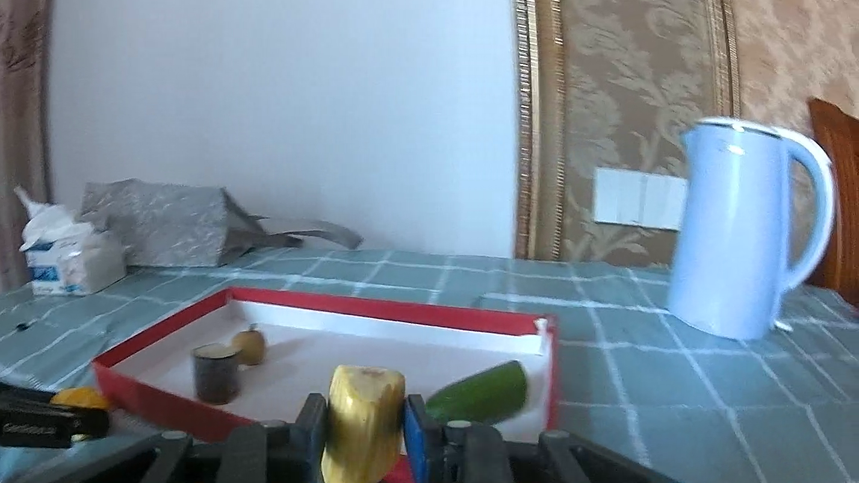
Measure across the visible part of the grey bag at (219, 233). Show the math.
Real size ≈ 10.9 cm
Edges: (219, 264), (221, 187)
Size in pixels = √((221 − 219)² + (264 − 187)²) = 77 px
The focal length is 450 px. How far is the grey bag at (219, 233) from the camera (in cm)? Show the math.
Distance = focal length × real size ÷ size in pixels = 450 × 10.9 ÷ 77 = 63.7 cm
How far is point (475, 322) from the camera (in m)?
0.369
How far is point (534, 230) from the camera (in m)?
0.686
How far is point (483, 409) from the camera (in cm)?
26.0
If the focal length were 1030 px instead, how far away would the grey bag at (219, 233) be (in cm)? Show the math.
Distance = focal length × real size ÷ size in pixels = 1030 × 10.9 ÷ 77 = 145.8 cm
